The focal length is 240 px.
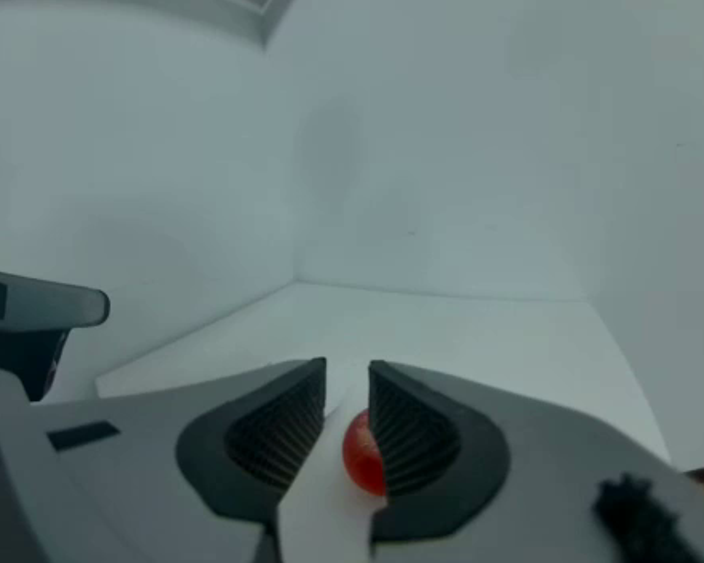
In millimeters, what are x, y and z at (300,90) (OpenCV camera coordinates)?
(-147, -531, 538)

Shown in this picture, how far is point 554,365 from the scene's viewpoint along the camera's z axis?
287mm

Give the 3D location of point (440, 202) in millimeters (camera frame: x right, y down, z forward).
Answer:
(189, -163, 474)

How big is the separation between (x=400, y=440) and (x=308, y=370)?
1.83 inches

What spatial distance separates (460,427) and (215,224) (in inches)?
25.24

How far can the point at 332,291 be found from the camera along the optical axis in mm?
661

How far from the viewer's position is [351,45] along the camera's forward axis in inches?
16.64

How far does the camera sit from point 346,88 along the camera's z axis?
47.6cm

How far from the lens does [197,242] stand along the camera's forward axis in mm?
516

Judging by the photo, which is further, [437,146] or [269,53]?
[269,53]

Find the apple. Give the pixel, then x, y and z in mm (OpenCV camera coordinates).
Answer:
(359, 456), at (6, 142, 179)

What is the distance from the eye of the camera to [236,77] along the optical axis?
19.84 inches

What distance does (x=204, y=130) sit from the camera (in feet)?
1.555

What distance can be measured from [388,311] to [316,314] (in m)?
0.161

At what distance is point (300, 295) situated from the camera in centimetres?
66.2

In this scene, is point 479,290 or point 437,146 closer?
point 437,146

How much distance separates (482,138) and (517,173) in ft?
0.316

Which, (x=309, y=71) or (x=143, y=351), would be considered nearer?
(x=143, y=351)
